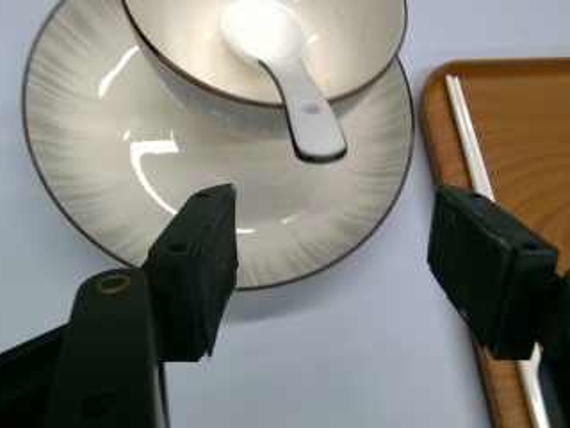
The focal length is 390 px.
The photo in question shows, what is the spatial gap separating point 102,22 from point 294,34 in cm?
9.6

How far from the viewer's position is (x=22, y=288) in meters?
0.178

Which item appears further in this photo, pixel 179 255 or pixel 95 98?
pixel 95 98

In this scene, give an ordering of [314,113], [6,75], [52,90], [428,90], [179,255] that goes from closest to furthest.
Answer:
[179,255]
[314,113]
[52,90]
[6,75]
[428,90]

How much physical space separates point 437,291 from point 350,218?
6.8 cm

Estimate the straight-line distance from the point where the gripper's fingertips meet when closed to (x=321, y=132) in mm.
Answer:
36

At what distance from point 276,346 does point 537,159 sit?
19.7cm

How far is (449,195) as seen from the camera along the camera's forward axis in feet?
0.305

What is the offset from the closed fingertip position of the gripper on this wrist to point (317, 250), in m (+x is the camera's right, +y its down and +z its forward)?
(0.000, 0.010, 0.072)

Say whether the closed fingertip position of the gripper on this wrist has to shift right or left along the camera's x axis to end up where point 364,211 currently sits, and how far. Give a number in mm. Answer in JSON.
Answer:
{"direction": "right", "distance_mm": 23}

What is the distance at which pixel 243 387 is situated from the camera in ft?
0.597

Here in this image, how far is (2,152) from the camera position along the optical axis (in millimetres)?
191

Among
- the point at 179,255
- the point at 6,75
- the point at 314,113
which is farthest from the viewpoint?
the point at 6,75

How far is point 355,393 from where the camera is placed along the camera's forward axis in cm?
18.9

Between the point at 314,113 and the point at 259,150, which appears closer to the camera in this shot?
the point at 314,113

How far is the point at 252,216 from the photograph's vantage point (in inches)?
7.83

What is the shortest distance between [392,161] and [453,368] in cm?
11.5

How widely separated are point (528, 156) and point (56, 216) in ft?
0.879

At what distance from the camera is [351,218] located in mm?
193

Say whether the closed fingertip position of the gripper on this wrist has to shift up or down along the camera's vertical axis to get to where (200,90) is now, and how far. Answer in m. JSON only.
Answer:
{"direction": "up", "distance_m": 0.052}

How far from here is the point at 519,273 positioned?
0.071m

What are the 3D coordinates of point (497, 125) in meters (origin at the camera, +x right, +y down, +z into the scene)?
(0.135, -0.056, 0.236)

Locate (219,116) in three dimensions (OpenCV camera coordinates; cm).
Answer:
(-2.6, -3.9, 15.6)

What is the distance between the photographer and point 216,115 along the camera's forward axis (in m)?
0.154

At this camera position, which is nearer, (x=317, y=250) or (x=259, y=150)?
(x=317, y=250)

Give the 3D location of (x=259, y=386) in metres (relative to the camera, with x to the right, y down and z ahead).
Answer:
(-0.012, 0.081, 0.183)

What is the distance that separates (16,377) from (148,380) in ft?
0.093
